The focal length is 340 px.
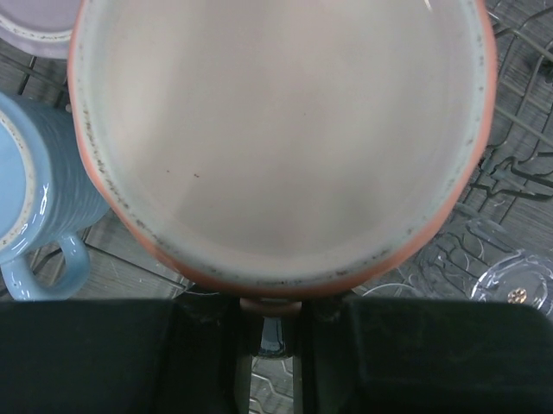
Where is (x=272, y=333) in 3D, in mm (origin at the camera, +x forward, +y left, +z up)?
(87, 1, -32)

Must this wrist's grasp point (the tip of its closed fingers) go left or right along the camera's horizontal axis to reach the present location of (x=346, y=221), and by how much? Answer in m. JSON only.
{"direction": "right", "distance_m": 0.017}

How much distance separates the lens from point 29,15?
163 millimetres

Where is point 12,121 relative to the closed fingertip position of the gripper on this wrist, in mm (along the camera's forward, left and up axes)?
(22, 134, 62)

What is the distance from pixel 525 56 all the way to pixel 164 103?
1.217 ft

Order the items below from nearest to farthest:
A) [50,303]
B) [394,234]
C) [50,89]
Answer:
[50,303], [394,234], [50,89]

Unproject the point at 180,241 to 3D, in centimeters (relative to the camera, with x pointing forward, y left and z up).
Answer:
(7.2, 2.1, -0.7)

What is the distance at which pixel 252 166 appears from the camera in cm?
7.5

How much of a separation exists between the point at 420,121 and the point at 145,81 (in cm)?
6.5

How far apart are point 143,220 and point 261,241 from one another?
0.086 feet

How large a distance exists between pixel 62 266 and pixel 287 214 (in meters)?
0.314

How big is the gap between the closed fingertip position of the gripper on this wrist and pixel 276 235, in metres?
0.078

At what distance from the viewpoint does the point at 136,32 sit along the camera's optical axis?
81mm

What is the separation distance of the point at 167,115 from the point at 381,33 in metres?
0.053

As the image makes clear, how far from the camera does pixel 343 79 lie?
3.02 inches

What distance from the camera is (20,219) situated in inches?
6.99

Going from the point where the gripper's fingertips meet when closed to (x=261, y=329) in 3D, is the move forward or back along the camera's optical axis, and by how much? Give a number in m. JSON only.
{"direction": "back", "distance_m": 0.063}

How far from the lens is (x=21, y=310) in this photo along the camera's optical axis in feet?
0.111

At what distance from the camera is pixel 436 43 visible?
0.254 feet

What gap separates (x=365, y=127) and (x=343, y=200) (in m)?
0.017

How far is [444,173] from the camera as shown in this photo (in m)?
0.073

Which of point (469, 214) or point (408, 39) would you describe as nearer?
point (408, 39)

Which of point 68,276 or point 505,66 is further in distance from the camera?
point 505,66

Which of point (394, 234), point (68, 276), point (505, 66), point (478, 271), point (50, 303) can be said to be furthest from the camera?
point (505, 66)

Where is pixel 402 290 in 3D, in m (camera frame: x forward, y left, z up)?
(0.309, -0.115, -0.075)

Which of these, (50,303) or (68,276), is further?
(68,276)

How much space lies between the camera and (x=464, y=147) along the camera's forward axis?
0.239ft
